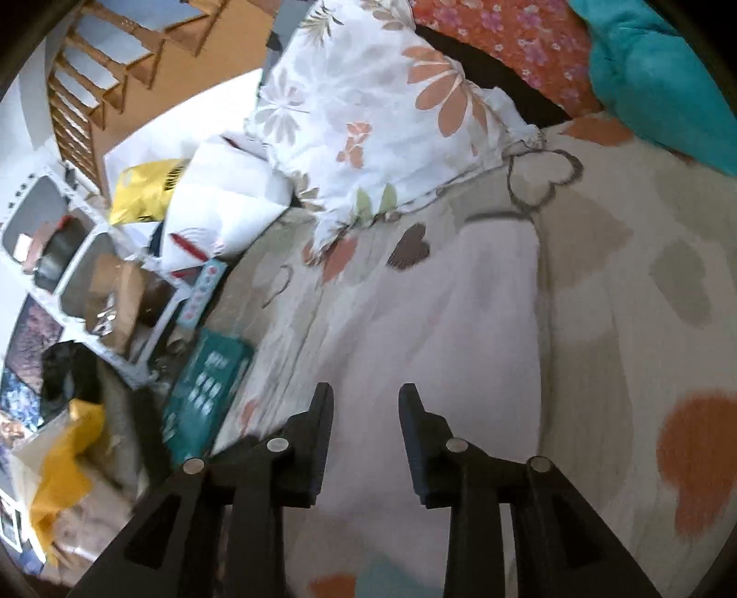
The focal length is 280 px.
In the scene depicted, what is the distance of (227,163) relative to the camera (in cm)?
62.7

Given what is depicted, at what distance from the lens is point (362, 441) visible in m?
0.195

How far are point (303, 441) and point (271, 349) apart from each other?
1.353ft

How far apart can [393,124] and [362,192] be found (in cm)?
12.5

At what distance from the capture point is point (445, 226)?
321 millimetres

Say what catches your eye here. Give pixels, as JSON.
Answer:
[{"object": "wooden stair", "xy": [115, 69]}, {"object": "quilt", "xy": [622, 276]}]

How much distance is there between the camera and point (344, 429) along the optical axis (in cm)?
21.2

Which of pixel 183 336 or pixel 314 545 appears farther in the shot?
pixel 183 336

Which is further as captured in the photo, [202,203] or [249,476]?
[202,203]

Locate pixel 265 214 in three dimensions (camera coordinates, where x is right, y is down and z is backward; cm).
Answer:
(-26.4, -27.1, -68.4)

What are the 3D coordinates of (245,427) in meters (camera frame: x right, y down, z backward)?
(-0.187, 0.176, -0.392)

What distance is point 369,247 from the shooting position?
420 mm

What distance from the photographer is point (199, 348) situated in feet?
1.802

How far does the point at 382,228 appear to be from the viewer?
1.381 ft

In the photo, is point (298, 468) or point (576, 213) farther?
point (576, 213)

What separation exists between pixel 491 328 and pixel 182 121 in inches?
40.34

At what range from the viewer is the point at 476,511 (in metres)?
0.052

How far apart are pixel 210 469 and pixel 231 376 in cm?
45.1
